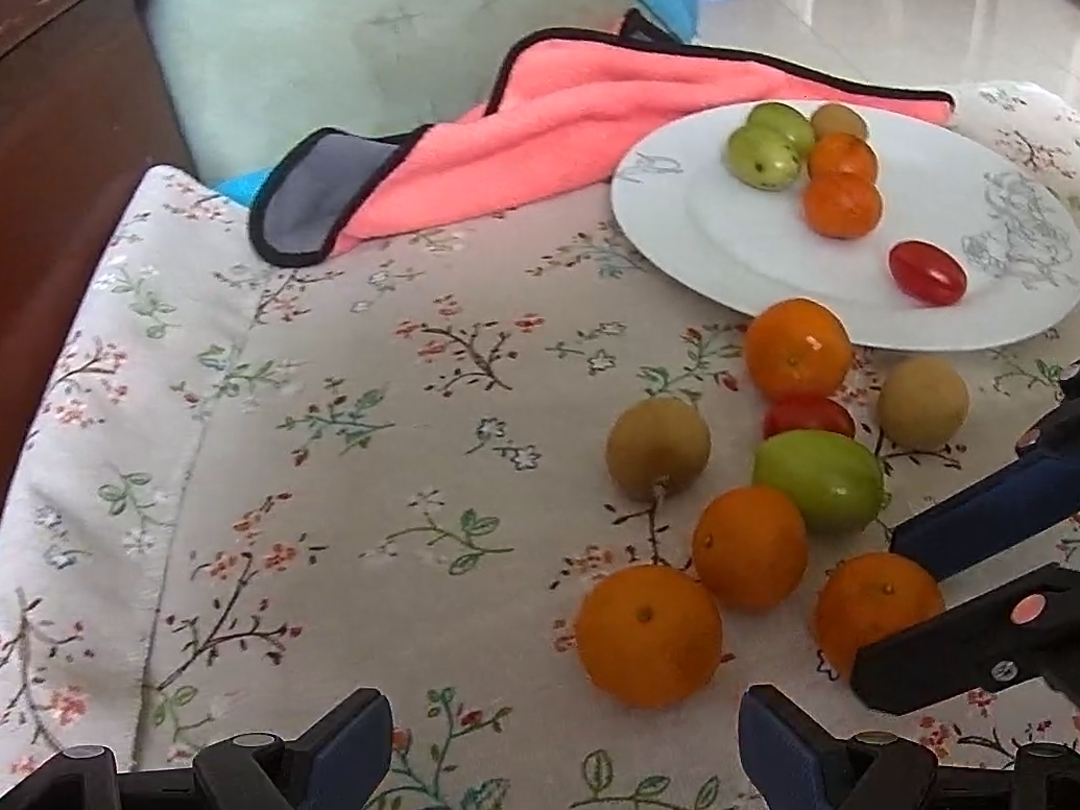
Query: Shifting my gaze from the green fruit at column 819, row 469 to the tangerine at column 651, row 629 in this shot, do my eyes move right or left?
Result: left
Query: If you packed items into a bag while scanning the picture left to right, would the tangerine at column 651, row 629 go in after the green fruit at column 819, row 469?
Result: no
Query: Trimming the image upward from its lower edge, which of the tangerine at column 651, row 629 or the green fruit at column 819, row 469 is the last to be trimmed off?
Result: the green fruit
Query: The white plate at column 733, row 243 should sit in the middle of the final image. Adding canvas is not allowed, only trimming: which side, right or left?
Result: left
